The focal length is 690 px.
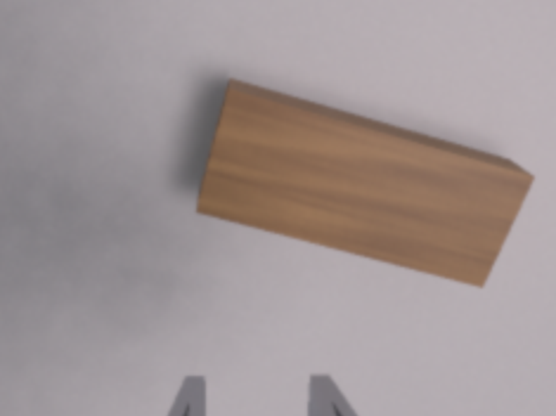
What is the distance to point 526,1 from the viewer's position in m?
0.18

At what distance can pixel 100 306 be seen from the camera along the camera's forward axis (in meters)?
0.20

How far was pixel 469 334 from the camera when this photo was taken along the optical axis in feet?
0.70

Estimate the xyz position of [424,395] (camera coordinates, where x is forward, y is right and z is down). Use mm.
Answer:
(221, 47, 61)

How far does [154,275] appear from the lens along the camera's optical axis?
0.20m

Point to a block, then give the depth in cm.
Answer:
(360, 185), 17.9 cm

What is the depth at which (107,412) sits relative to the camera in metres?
0.22

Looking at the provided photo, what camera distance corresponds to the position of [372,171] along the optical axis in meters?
0.18

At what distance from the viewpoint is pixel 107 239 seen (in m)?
0.20

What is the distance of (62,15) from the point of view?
179 millimetres

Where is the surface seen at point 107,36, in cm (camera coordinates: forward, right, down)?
(18.1, -4.4, -4.3)
